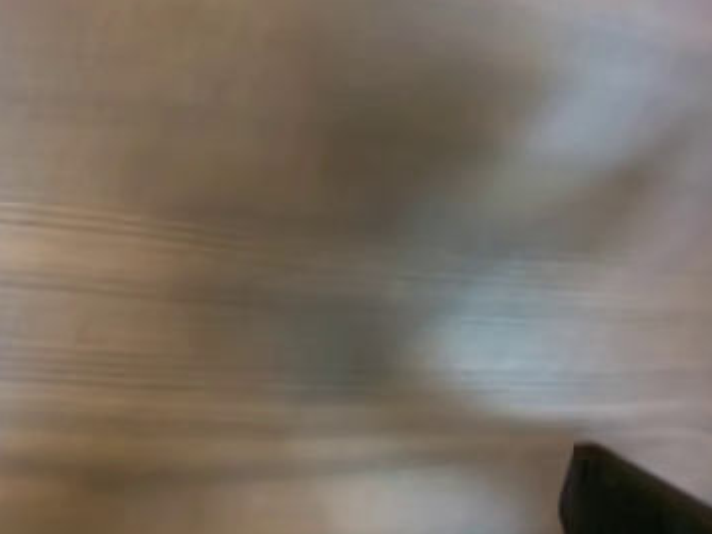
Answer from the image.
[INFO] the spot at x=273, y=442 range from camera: 355 mm.
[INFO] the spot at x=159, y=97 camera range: 258 mm.
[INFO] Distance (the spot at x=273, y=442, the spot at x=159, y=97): 195 mm.
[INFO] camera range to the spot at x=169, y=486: 338 mm.
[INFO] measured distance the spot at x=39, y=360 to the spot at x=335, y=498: 196 mm.
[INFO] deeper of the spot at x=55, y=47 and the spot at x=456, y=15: The spot at x=456, y=15.
